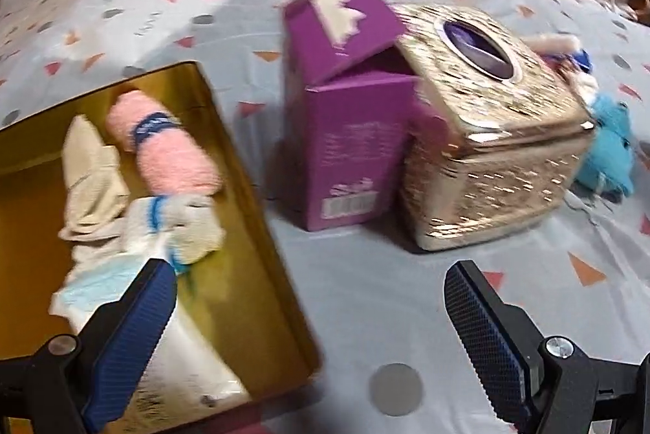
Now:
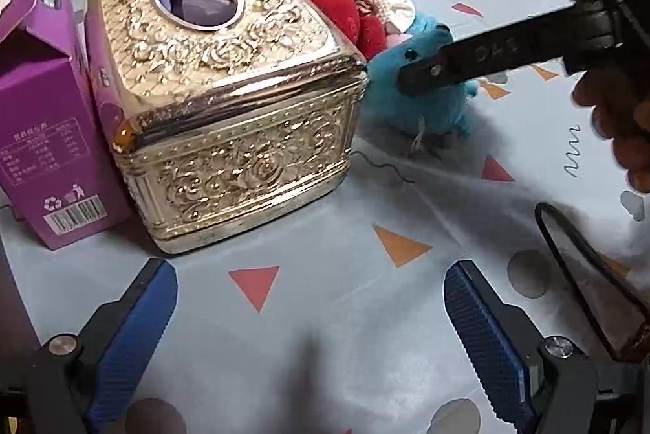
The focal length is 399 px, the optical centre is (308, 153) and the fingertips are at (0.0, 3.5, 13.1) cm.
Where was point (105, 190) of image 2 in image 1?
[383, 188]
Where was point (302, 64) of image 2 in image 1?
[567, 120]
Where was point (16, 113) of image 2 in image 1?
[362, 108]
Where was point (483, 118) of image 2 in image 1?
[640, 184]
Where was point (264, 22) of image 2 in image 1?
[537, 83]
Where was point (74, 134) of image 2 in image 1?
[390, 136]
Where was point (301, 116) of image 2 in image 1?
[558, 158]
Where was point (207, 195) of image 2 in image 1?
[481, 205]
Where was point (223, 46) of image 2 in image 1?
[517, 96]
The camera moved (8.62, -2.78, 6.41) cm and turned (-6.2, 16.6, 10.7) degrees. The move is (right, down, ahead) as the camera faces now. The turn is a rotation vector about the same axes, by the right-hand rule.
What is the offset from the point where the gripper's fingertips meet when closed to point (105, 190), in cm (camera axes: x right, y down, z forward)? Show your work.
Match in image 1: (383, 188)
Lens distortion: too large to triangulate
Estimated depth: about 19.6 cm
Right of the camera: about -11.1 cm
Down from the camera: about 2.0 cm
From the fingertips = (right, down, depth) - fingertips = (-11.1, 2.0, 19.6) - (0.0, 3.5, 13.1) = (-11.1, -1.5, 6.5) cm
If I closed now, would that point be between the fingertips? no
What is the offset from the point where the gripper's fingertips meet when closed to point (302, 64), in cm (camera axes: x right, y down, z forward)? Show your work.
Match in image 1: (567, 120)
Lens distortion: too large to triangulate
Estimated depth: about 17.0 cm
Right of the camera = (x - centre x) * depth / focal length = (302 - 308) * 17.0 / 399 = -0.3 cm
Down from the camera = (y - centre y) * depth / focal length = (64 - 153) * 17.0 / 399 = -3.8 cm
From the fingertips = (right, down, depth) - fingertips = (-0.3, -3.8, 17.0) - (0.0, 3.5, 13.1) = (-0.3, -7.3, 3.9) cm
If I closed now, would that point be between the fingertips? no
